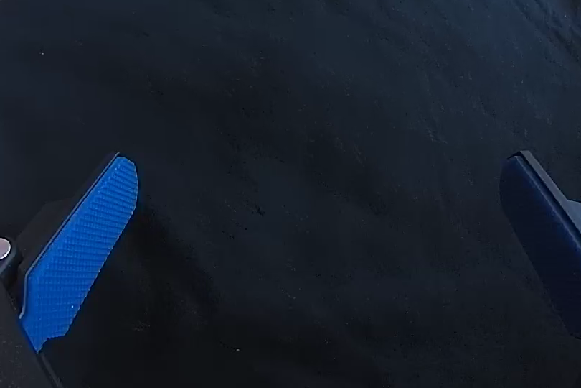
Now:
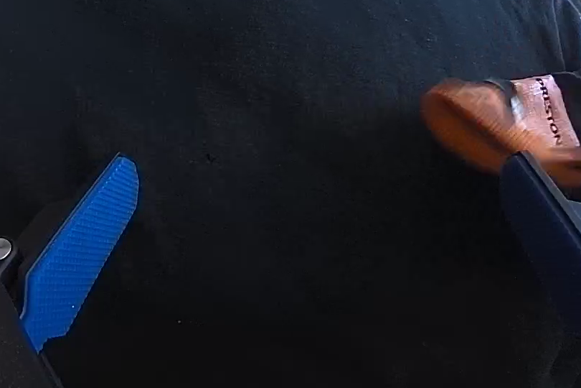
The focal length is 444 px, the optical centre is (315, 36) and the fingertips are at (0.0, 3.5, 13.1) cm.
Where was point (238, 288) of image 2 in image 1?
[281, 321]
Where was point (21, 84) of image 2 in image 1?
[89, 162]
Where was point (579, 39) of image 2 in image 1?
out of view
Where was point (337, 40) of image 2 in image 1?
[368, 93]
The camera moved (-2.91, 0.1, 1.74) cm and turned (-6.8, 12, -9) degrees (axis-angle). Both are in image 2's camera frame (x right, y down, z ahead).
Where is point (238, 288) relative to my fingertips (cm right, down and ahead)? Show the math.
Same point in image 1: (281, 321)
Lens distortion: noticeable, but triangulation still works here
With the camera's turn undone = (281, 321) rotated by (6.8, -12, 9) degrees = (150, 247)
Disparity in x = 150 - 238 = -88 px
Pixels from centre = 150 - 315 = -165 px
Depth = (focal length × move right - pixels from centre × move ahead) / disparity = (444 × (-2.91) - (-165) × 1.74) / (-88) = (-1292.04 - (-287.1)) / (-88) = -1004.94 / (-88) = 11.4 cm
Right of the camera ≈ -2.3 cm
Down from the camera ≈ 7.4 cm
From the fingertips = (right, down, depth) - fingertips = (-2.3, 7.4, 11.4) - (0.0, 3.5, 13.1) = (-2.3, 3.9, -1.7) cm
Between the fingers? no
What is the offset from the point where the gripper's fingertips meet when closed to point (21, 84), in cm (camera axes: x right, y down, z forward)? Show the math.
Same point in image 1: (89, 162)
Lens distortion: too large to triangulate
Estimated depth ≈ 11.8 cm
Right of the camera ≈ -9.3 cm
Down from the camera ≈ 1.5 cm
From the fingertips = (right, down, depth) - fingertips = (-9.3, 1.5, 11.8) - (0.0, 3.5, 13.1) = (-9.3, -2.0, -1.3) cm
Between the fingers? no
